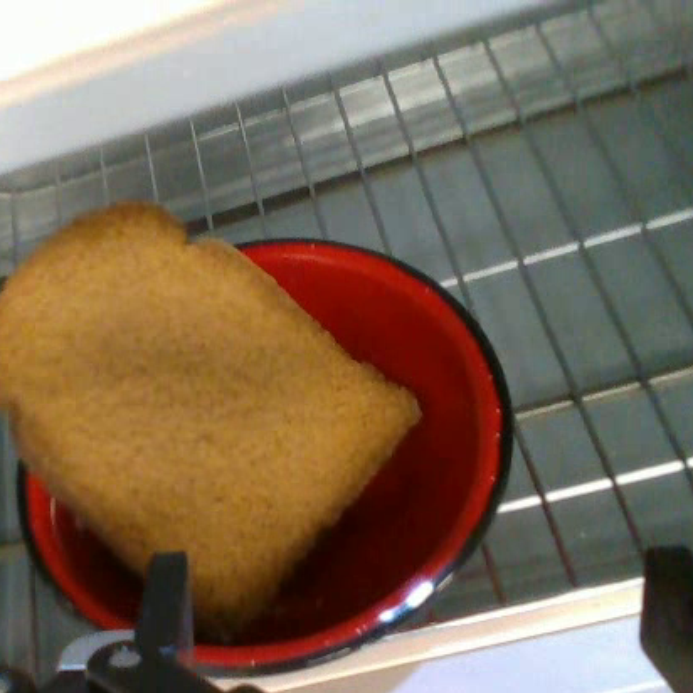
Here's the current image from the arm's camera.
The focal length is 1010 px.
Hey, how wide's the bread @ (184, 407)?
about 5.1 inches

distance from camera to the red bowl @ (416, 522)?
about 12.5 inches

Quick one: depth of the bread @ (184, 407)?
about 12.8 inches

